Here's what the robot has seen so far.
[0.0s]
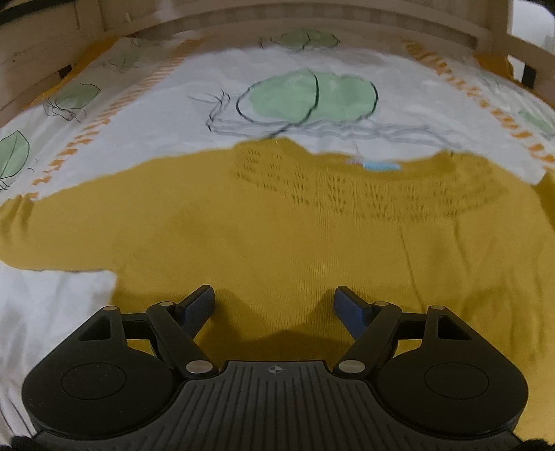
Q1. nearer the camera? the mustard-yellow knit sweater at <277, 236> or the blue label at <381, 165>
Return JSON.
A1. {"value": "mustard-yellow knit sweater"}

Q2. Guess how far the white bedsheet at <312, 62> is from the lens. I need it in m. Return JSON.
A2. {"value_m": 0.519}

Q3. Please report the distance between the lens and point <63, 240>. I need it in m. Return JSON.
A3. {"value_m": 0.193}

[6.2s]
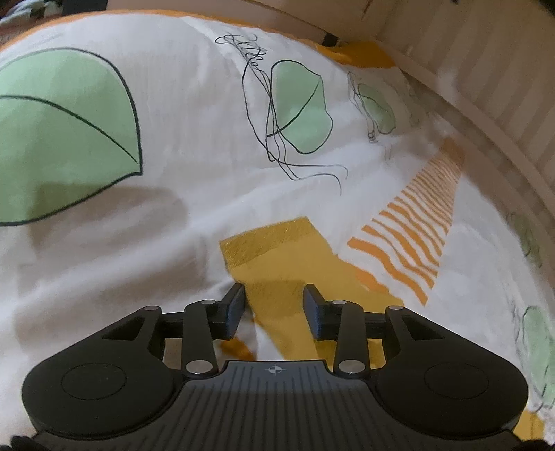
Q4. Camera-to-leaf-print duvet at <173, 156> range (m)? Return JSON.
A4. {"value_m": 0.150}

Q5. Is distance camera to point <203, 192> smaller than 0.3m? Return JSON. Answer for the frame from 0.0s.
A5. {"value": true}

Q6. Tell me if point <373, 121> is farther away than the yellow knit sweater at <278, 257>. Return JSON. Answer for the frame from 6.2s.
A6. {"value": true}

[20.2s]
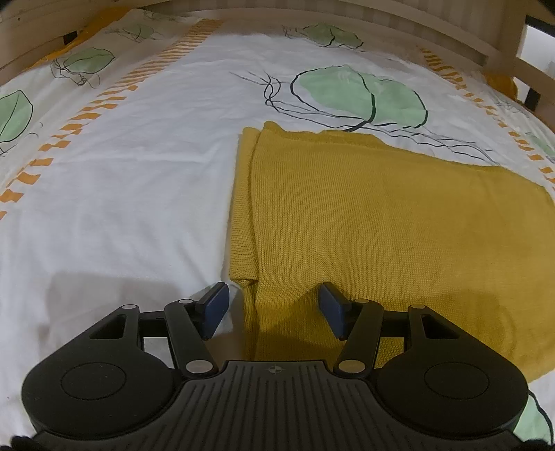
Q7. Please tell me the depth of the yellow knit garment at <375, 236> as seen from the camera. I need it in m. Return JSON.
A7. {"value_m": 0.161}

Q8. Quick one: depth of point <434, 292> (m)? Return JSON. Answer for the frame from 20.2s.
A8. {"value_m": 0.137}

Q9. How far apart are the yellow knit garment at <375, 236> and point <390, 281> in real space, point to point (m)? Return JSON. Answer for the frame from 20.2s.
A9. {"value_m": 0.033}

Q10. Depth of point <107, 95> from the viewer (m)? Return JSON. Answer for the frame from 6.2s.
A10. {"value_m": 0.110}

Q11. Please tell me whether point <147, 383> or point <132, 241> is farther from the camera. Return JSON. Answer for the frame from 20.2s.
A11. {"value": "point <132, 241>"}

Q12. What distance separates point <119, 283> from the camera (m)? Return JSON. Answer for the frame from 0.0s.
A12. {"value_m": 0.159}

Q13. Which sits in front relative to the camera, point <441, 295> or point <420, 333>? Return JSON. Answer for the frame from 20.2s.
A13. {"value": "point <420, 333>"}

